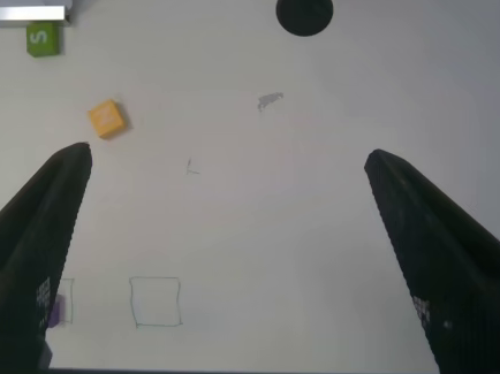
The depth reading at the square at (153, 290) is 14.7 inches.
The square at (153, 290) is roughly 1.8 inches across.
